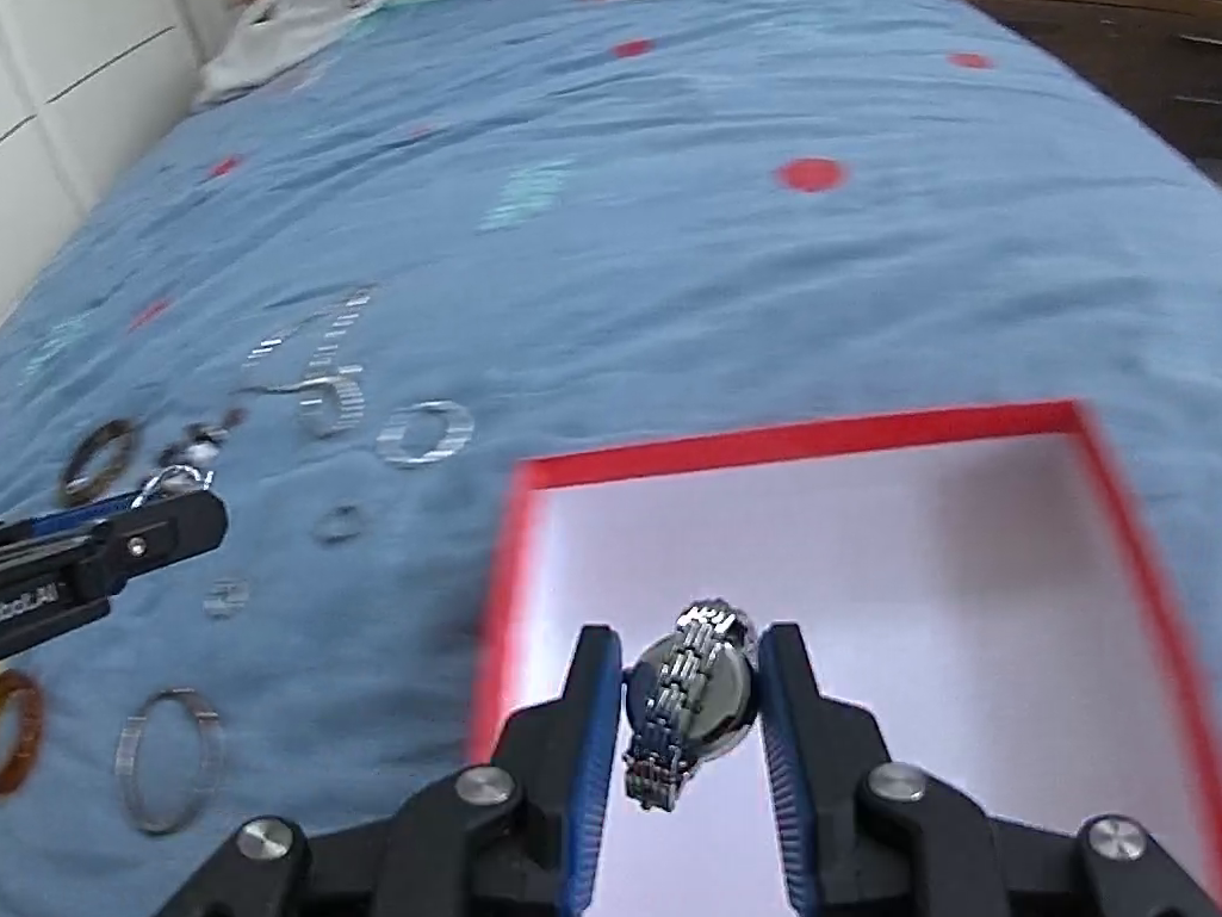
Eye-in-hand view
length (the small metal wristwatch at (689, 686))	3 centimeters.
